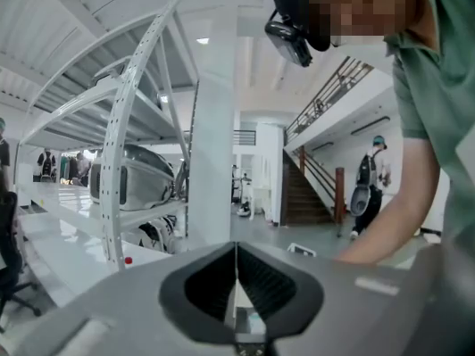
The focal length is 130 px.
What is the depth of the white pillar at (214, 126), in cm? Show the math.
Physical size ≈ 20.3 cm
Opposite edges: (194, 126), (232, 127)
Size in pixels = √((232 - 194)² + (127 - 126)²) = 38 px
Distance = focal length × physical size / size in pixels = 130 × 20.3 / 38 = 69.4 cm
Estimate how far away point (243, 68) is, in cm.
479.9
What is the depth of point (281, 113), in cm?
616.8
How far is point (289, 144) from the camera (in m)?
5.38
